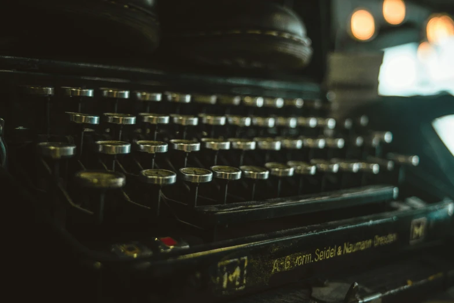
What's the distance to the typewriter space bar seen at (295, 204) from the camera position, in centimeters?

Around 28.5 centimeters.

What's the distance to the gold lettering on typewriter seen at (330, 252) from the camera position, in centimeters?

Around 27.4 centimeters.

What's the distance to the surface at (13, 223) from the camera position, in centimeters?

Around 22.0 centimeters.

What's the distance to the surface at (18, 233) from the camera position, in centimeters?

Around 22.0 centimeters.

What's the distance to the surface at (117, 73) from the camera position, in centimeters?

Around 32.8 centimeters.

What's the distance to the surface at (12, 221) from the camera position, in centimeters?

Around 22.0 centimeters.

